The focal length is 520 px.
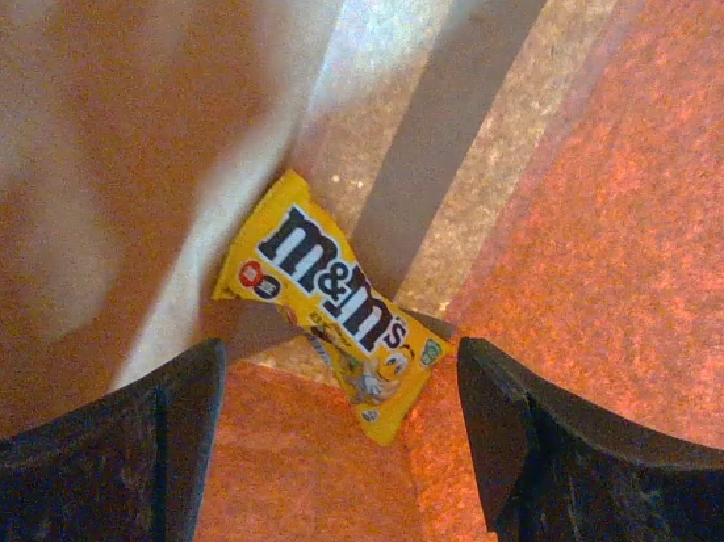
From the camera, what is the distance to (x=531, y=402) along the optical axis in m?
0.090

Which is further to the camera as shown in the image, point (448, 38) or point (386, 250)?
point (386, 250)

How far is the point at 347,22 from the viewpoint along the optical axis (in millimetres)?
195

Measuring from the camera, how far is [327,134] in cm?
21.3

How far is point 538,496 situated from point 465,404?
0.053 metres

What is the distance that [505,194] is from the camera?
8.75 inches

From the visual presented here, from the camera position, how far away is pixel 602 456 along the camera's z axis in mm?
61

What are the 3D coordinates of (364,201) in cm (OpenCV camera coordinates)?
(0.1, -3.0, 22.7)

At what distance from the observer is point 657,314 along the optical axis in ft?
0.538

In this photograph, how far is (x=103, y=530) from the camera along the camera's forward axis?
2.98 inches

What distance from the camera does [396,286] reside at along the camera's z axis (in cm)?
24.6

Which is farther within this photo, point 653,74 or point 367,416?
point 367,416

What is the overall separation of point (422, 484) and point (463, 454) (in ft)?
0.106

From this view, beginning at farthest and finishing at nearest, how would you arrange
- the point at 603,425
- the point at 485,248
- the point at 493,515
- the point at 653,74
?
1. the point at 485,248
2. the point at 653,74
3. the point at 493,515
4. the point at 603,425

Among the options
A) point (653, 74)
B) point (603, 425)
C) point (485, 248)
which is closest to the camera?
point (603, 425)

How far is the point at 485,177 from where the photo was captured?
219mm

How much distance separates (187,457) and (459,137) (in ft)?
0.519

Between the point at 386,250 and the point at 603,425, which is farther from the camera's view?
the point at 386,250

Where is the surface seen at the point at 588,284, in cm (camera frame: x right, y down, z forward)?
(8.4, 0.5, 19.2)

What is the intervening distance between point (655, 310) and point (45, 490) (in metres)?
0.168

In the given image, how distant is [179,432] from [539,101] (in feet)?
0.577

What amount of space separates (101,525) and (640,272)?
168 millimetres

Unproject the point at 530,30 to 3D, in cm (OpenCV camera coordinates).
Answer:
(6.3, -9.0, 19.2)
